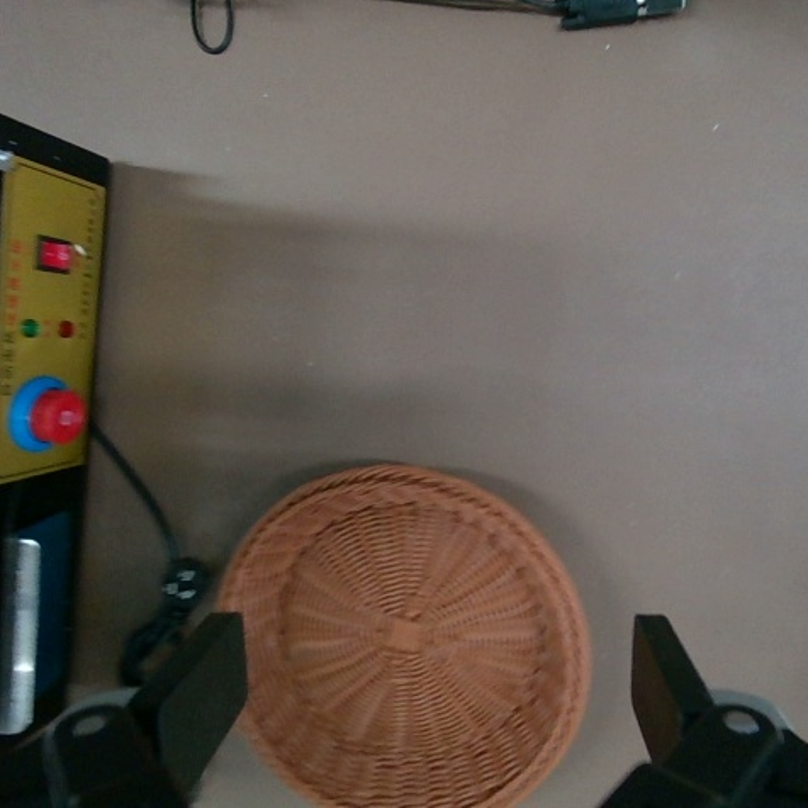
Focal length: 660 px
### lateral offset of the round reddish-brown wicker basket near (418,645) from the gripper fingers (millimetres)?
left: 48 millimetres

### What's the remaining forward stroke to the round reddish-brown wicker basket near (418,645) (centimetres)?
about 34.9 centimetres

